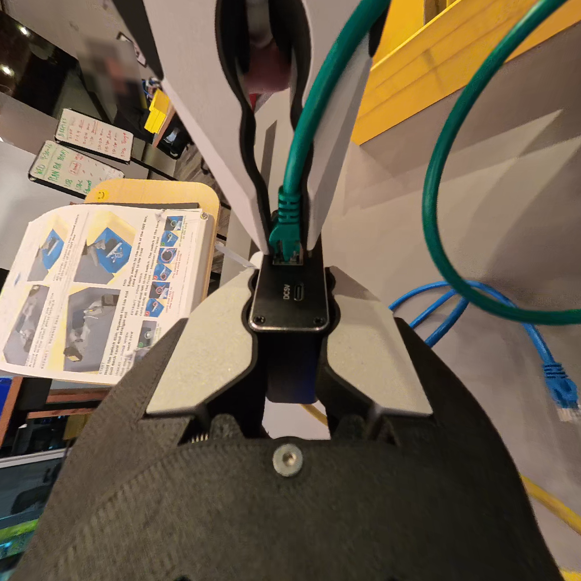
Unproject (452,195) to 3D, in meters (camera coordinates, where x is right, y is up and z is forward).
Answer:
(0.193, 0.113, 0.291)

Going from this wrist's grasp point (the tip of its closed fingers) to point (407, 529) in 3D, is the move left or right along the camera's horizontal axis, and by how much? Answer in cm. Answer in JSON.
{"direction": "right", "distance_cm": 1.9}

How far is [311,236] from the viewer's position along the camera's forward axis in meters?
0.10

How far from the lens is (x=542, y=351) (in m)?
0.19

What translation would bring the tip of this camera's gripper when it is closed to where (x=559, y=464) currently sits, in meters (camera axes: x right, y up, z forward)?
(0.210, -0.147, 0.048)

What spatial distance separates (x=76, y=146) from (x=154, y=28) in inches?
69.65

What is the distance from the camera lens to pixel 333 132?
0.266 ft

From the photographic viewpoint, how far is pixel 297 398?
0.358 feet

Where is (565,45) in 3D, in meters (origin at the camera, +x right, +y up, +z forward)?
(0.273, 0.243, 0.242)

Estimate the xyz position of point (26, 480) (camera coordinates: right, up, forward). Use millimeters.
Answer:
(-3828, -2757, 3539)

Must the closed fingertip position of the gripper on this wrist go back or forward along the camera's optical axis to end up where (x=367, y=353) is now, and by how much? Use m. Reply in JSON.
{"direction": "back", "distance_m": 0.066}

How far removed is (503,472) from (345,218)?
0.39m

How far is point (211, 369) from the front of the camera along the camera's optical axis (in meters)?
0.07

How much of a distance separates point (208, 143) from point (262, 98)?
2831 mm

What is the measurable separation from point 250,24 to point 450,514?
6.68 inches

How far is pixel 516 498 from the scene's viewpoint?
1.85 inches

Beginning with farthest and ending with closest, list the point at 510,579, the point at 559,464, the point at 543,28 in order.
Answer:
the point at 543,28
the point at 559,464
the point at 510,579

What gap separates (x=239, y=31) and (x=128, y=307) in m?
0.39

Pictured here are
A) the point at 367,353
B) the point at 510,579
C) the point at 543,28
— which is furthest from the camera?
the point at 543,28

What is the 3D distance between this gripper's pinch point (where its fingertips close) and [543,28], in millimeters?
371

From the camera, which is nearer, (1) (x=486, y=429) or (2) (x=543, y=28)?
(1) (x=486, y=429)

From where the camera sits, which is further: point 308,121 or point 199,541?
point 308,121

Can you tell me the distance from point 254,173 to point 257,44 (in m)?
0.08

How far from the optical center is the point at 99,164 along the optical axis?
1.28 meters

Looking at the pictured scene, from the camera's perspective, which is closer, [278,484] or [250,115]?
[278,484]

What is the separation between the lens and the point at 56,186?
113.8 centimetres

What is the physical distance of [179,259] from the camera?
386 millimetres
